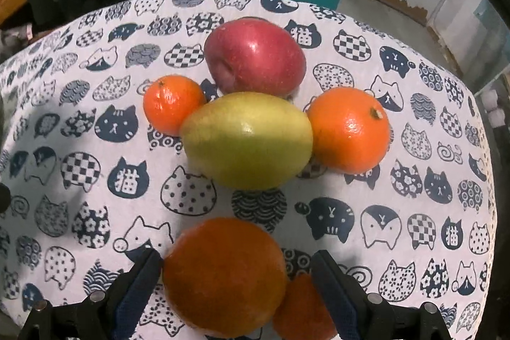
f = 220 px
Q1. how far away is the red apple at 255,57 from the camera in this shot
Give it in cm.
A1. Looks like 11.8cm.

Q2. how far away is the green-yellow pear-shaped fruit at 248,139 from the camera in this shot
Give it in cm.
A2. Looks like 10.9cm.

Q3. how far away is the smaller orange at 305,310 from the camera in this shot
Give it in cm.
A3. Looks like 10.3cm.

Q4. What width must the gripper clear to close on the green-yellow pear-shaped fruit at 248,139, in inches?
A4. Just about 3.1in.

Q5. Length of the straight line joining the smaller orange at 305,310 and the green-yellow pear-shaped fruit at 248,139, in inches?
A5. Looks like 3.8in.

